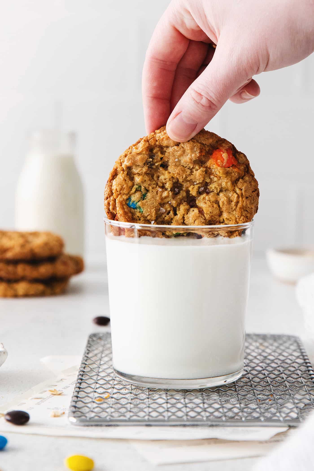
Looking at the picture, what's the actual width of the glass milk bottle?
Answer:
My estimate is 6.9 centimetres.
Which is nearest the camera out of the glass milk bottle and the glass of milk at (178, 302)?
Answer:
The glass of milk is closer to the camera.
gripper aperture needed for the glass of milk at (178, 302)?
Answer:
Just about 7.7 centimetres.
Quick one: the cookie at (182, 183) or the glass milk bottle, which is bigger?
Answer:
my pick is the glass milk bottle
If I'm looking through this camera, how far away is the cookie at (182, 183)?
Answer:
I'd estimate 43.5 centimetres.
